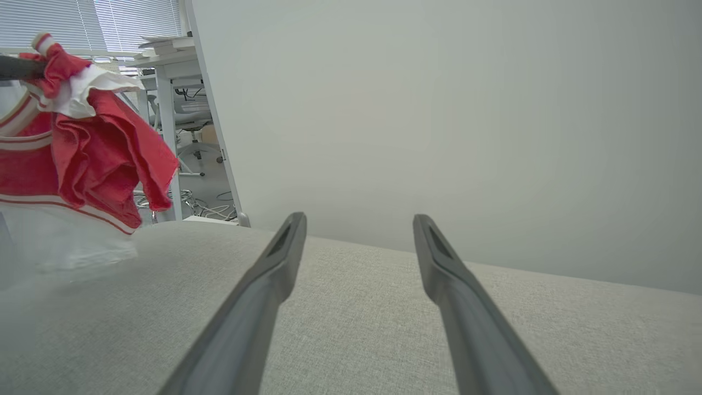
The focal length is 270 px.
Depth comparison of the wall at pixel column 438, row 109 and the spot at column 197, row 47: the farther is the spot at column 197, row 47.
Of the spot at column 79, row 150 and the spot at column 114, row 16, the one in front from the camera's view is the spot at column 79, row 150.
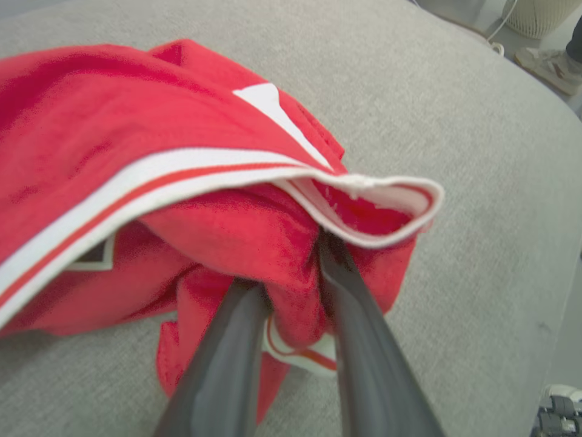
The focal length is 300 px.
Depth comparison of the spot at column 334, row 28 and the spot at column 468, row 158: the farther is the spot at column 334, row 28.
Of the spot at column 87, row 33 and the spot at column 413, row 79, the one in front from the camera's view is the spot at column 87, row 33.
